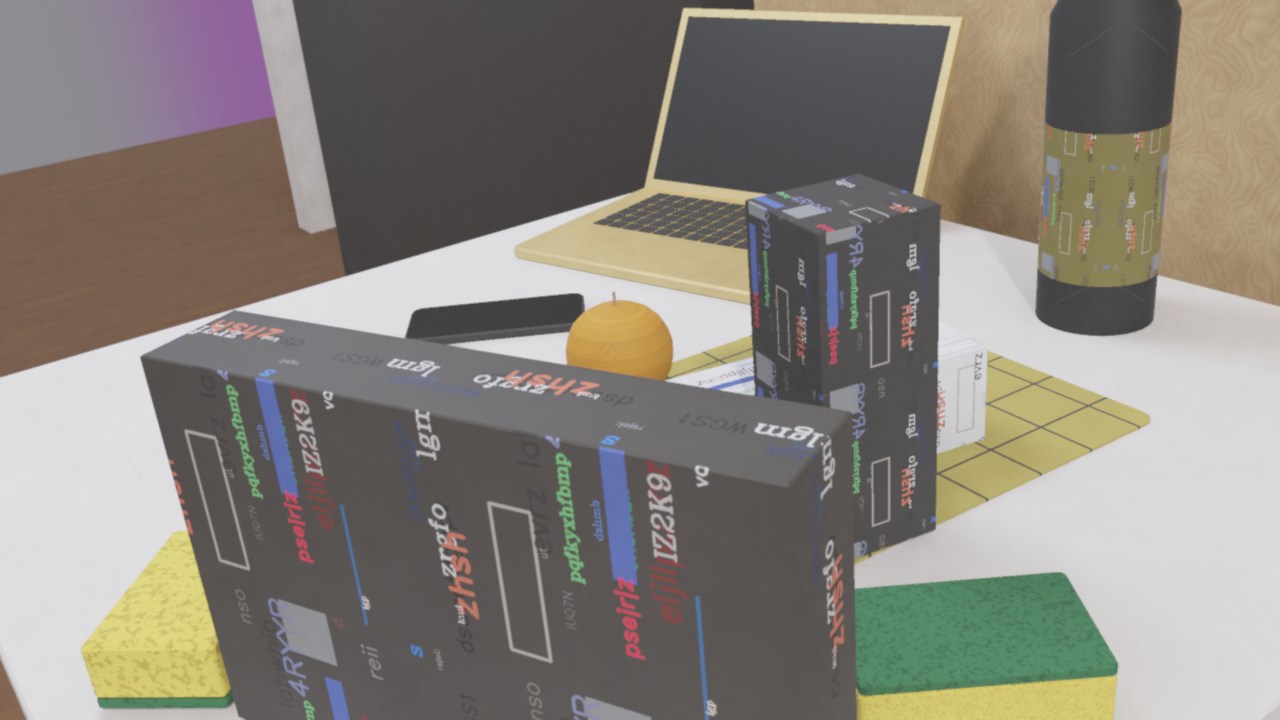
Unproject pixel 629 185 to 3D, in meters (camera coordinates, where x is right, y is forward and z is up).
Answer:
(-0.018, 2.171, 0.306)

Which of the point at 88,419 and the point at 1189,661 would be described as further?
the point at 88,419

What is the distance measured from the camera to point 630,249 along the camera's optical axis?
117.3 centimetres

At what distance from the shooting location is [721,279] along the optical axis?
1.080 m

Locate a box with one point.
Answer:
[855, 334]

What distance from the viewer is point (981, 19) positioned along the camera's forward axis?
46.32 inches

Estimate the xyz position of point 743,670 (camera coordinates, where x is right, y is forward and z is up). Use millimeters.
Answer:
(36, 427, -107)

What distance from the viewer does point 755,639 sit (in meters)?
0.418

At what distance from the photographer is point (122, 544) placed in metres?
0.778

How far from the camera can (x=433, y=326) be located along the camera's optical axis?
1047mm

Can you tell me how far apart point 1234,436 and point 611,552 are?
51.9cm

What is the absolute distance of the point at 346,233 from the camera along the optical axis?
213.5cm

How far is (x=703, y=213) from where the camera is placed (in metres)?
1.252

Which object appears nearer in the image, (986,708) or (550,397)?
(550,397)

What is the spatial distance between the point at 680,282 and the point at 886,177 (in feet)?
0.818

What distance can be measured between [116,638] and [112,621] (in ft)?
0.055

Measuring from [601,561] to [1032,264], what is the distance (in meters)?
0.751

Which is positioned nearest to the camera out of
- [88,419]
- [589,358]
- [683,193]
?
[589,358]
